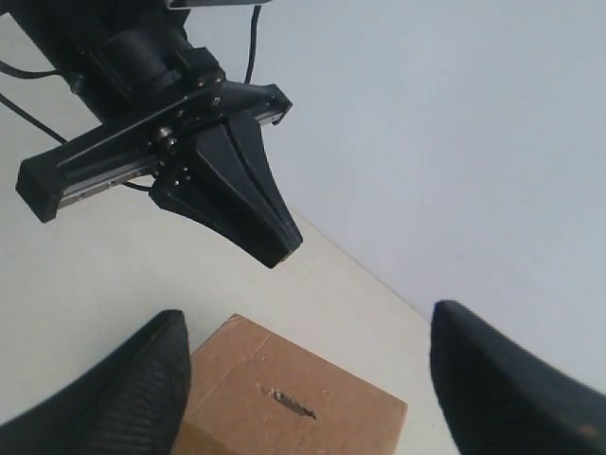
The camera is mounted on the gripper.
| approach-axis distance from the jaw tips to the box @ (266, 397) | 23.1 centimetres |
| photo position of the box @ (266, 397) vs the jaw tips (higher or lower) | lower |
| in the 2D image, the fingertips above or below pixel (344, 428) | above |
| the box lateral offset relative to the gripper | left: 3.0 centimetres |
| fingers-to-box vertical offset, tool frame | down: 22.8 centimetres |
